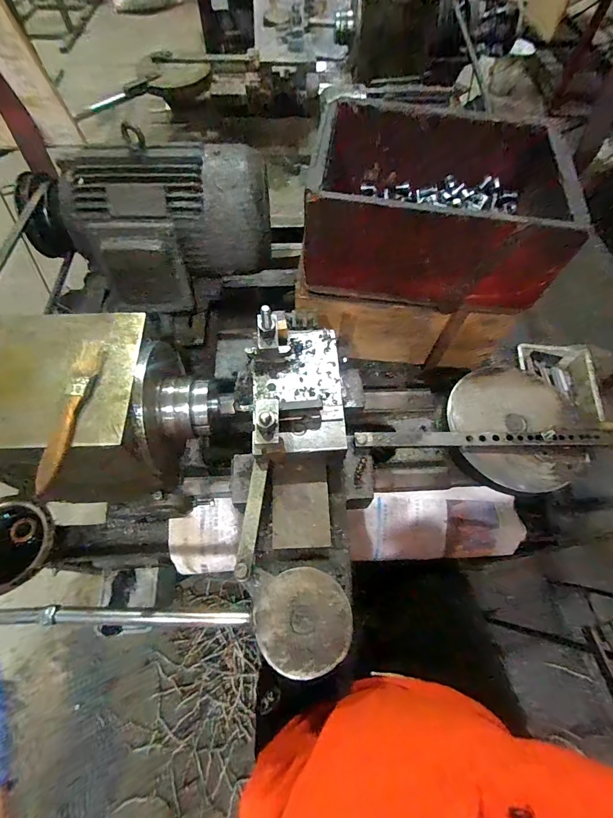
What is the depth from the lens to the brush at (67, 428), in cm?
34.4
